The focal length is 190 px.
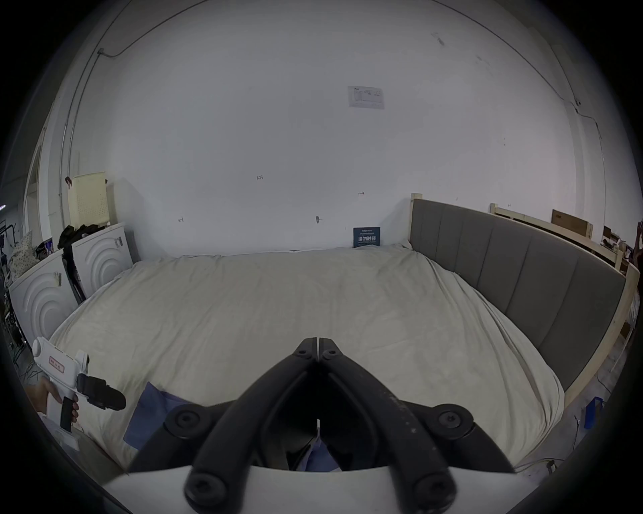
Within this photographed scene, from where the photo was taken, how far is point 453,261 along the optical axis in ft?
2.15

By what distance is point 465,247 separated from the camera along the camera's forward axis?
1.919 feet

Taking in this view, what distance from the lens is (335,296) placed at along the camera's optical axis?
636mm

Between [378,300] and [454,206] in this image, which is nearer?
[378,300]

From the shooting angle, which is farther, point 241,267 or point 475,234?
point 241,267

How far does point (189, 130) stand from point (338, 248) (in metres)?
1.32

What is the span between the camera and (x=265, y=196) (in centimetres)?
108.8

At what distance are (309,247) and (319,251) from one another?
0.12m

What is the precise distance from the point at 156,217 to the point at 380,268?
63.38 inches

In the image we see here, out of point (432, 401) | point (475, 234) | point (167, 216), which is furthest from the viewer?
point (167, 216)

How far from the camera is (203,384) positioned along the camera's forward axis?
307mm

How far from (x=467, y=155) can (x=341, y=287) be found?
1.35m

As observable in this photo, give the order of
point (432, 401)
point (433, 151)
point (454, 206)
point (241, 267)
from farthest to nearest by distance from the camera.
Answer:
point (433, 151) > point (241, 267) > point (454, 206) > point (432, 401)

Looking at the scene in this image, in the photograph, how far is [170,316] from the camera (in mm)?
507

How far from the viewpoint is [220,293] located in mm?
671

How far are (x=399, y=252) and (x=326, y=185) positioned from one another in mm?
573

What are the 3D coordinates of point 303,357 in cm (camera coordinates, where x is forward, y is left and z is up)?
(8.6, 0.9, -5.0)

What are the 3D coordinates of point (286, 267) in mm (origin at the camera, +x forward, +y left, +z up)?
(907, 169, -46)

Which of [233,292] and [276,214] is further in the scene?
[276,214]

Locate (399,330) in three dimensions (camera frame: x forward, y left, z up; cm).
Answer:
(45.7, -20.8, -19.6)

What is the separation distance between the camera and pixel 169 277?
2.603 ft

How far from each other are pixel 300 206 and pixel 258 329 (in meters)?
0.81

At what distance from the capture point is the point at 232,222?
1.13 metres
